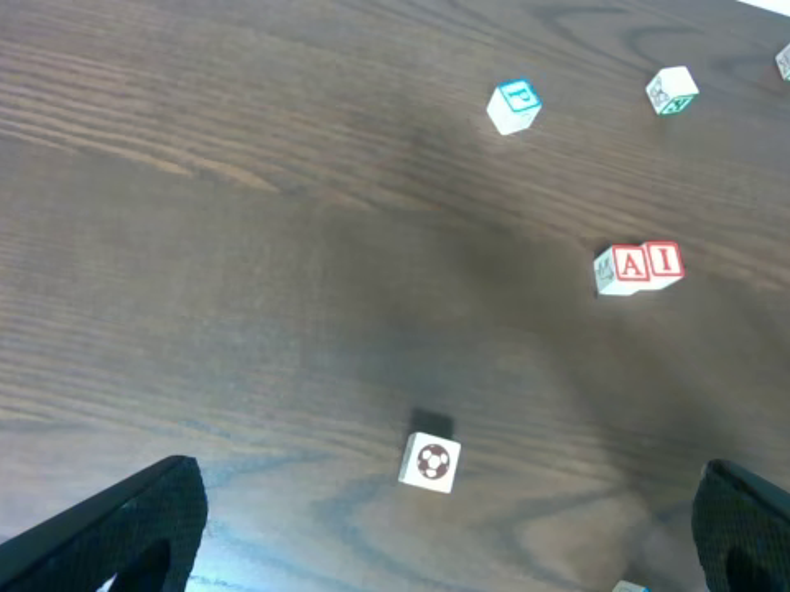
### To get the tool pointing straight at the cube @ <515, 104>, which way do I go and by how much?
2.3 inches right / 0.8 inches up.

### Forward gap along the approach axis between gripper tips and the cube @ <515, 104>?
Around 15.3 inches.

